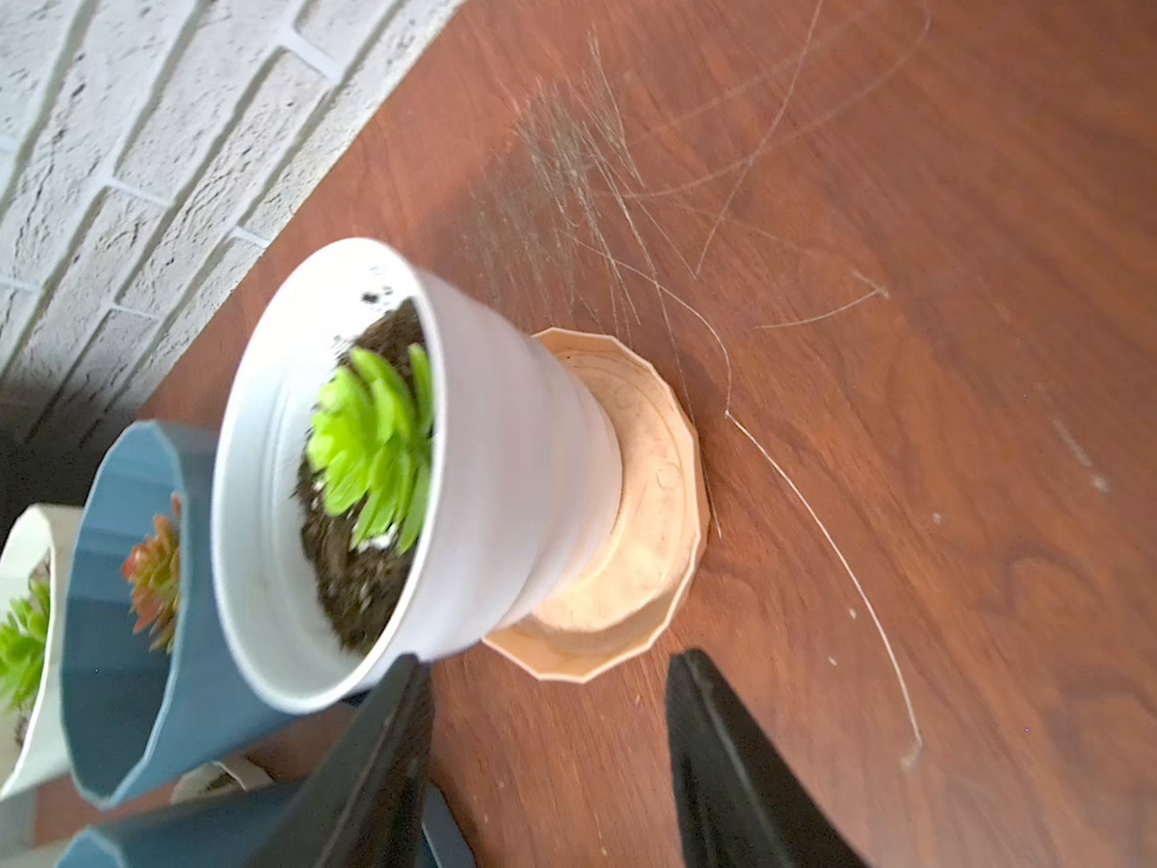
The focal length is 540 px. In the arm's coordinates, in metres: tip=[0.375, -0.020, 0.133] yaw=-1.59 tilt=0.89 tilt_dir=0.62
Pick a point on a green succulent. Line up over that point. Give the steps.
Green succulent: at (9, 658)
Where the gripper would land: (761, 594)
Offset right in the picture ~ -0.380 m
Offset up in the picture ~ -0.054 m
Picture right, in the arm's axes = (cos(yaw), sin(yaw)) = (cos(-1.59), sin(-1.59)) = (-0.019, -1.000)
Picture up, in the arm's axes = (-sin(yaw), cos(yaw)) = (1.000, -0.019)
Move = offset right * picture right + offset up * picture up = -0.380 * (-0.019, -1.000) + (-0.054) * (1.000, -0.019) = (-0.047, 0.381) m
Goal = tip + move = (0.375, -0.020) + (-0.047, 0.381) = (0.328, 0.361) m
Distance to move = sqrt((-0.047)**2 + 0.381**2) = 0.384 m
Lined up before the move (within 0.02 m)? 0.384 >= 0.02, so no
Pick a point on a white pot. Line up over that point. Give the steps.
White pot: at (9, 769)
Where the gripper would land: (761, 594)
Offset right in the picture ~ -0.405 m
Offset up in the picture ~ -0.118 m
Picture right, in the arm's axes = (cos(yaw), sin(yaw)) = (cos(-1.59), sin(-1.59)) = (-0.019, -1.000)
Picture up, in the arm's axes = (-sin(yaw), cos(yaw)) = (1.000, -0.019)
Move = offset right * picture right + offset up * picture up = -0.405 * (-0.019, -1.000) + (-0.118) * (1.000, -0.019) = (-0.110, 0.407) m
Goal = tip + move = (0.375, -0.020) + (-0.110, 0.407) = (0.265, 0.387) m
Distance to move = sqrt((-0.110)**2 + 0.407**2) = 0.422 m
Lined up before the move (within 0.02 m)? 0.422 >= 0.02, so no
